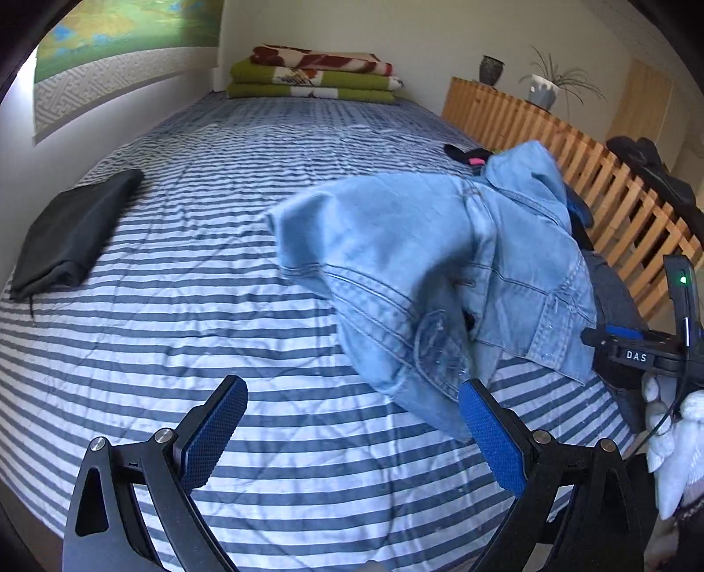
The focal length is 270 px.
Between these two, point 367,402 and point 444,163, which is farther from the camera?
point 444,163

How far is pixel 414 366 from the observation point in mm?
200

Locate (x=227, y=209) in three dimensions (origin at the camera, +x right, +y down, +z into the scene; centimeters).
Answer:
(-20.0, -14.1, 38.3)

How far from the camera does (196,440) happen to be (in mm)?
65

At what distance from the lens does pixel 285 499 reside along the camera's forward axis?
0.554ft

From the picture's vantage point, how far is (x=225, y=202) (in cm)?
39.5

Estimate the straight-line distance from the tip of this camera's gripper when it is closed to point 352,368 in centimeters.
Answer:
12.7

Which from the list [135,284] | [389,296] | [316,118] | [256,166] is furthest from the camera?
[316,118]

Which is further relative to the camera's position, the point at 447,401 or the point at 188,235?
the point at 188,235

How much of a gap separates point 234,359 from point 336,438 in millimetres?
121

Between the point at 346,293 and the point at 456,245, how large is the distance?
10.2cm

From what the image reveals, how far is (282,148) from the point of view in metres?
0.555

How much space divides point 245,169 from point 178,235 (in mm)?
219

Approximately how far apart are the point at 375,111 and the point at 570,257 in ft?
3.382

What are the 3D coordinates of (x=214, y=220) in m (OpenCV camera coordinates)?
(-0.211, -0.118, 0.364)

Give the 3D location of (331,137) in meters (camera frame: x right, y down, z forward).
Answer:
(-0.056, -0.421, 0.625)

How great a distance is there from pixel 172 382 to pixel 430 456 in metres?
0.253

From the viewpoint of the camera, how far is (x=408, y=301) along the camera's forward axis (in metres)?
0.195

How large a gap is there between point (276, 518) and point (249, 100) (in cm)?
143.1

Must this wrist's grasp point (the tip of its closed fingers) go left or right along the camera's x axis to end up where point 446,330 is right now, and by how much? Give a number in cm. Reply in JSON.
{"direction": "right", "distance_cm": 8.1}

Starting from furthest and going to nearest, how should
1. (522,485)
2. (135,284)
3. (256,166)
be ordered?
1. (256,166)
2. (135,284)
3. (522,485)

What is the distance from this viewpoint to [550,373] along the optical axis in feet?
0.896

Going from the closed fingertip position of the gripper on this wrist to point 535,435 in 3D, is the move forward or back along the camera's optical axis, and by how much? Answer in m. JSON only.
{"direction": "back", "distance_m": 0.066}

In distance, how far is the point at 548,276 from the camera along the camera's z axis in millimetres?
249

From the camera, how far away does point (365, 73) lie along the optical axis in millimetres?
1056

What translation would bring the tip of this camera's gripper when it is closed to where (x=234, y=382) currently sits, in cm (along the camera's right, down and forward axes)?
(-4.7, -0.1, -3.3)

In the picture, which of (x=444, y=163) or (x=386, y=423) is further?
(x=444, y=163)
